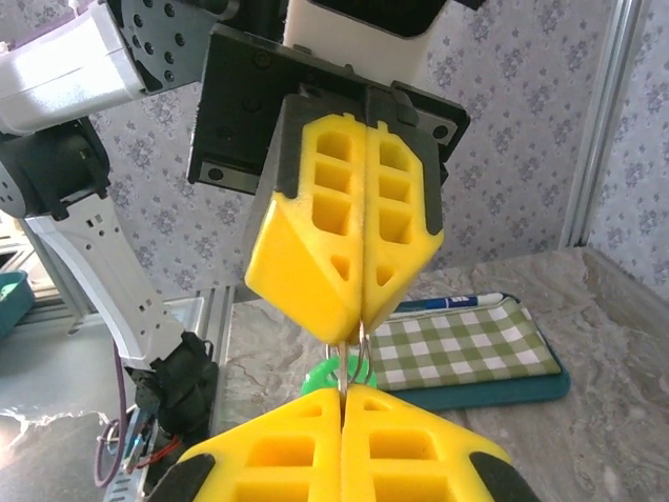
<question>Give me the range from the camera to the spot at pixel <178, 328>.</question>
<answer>50.2 cm</answer>
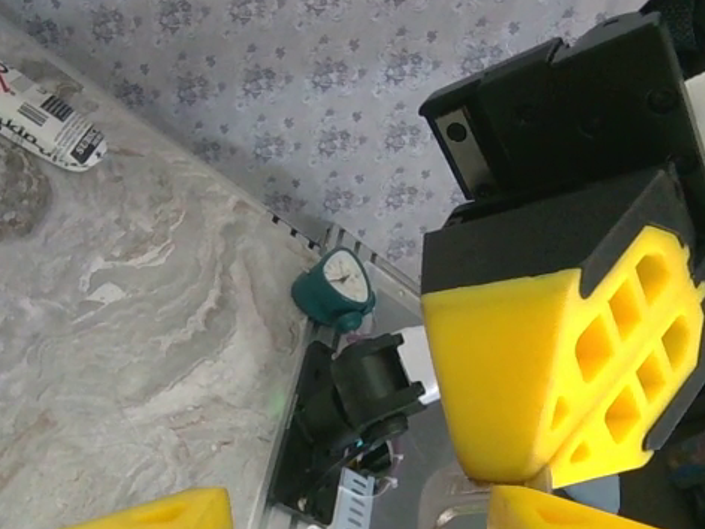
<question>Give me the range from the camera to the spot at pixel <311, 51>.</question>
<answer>68.5 cm</answer>
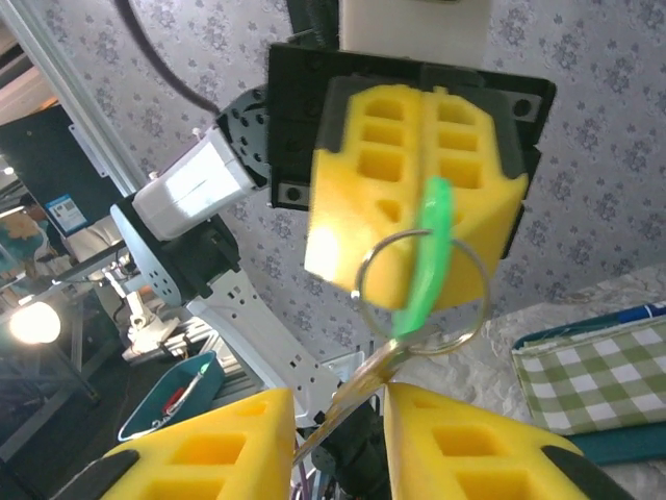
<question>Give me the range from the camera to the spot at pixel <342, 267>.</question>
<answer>9.4 cm</answer>
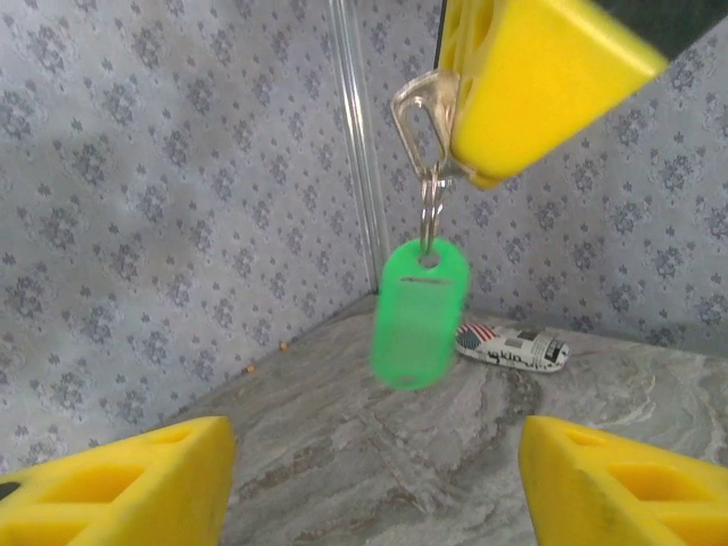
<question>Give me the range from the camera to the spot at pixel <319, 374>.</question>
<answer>68.7 cm</answer>
